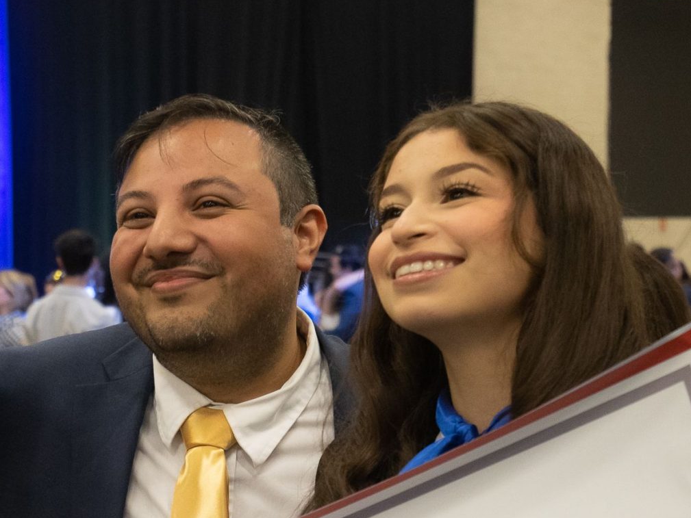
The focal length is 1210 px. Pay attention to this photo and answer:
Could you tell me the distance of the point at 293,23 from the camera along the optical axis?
12720mm

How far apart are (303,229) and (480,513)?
98 cm

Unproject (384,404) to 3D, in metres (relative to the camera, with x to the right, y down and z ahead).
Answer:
(0.05, 0.19, 1.61)

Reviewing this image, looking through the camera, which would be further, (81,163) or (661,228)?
(661,228)

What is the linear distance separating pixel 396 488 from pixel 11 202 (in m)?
10.3

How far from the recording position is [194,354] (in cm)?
180

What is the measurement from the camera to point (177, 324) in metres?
1.80

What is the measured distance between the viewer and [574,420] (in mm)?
1140

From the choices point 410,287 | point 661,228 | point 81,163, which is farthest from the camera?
point 661,228

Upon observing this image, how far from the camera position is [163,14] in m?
11.7

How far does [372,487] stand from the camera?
123cm

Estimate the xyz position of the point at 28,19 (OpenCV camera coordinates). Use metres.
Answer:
(-2.85, -2.16, 10.88)

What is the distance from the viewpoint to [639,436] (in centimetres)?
110

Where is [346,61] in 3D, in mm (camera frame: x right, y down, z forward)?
(-20, -2043, 13019)

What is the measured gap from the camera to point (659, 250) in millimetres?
11238

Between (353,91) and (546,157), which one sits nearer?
(546,157)

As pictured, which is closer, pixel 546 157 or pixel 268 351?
pixel 546 157

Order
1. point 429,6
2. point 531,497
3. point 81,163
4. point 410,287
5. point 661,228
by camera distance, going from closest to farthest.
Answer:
point 531,497
point 410,287
point 81,163
point 429,6
point 661,228

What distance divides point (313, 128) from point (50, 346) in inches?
433

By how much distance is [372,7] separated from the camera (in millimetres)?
13139

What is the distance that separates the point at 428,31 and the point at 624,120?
3253 mm

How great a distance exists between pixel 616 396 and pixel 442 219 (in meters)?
0.34

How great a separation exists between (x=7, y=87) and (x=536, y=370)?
1036 centimetres
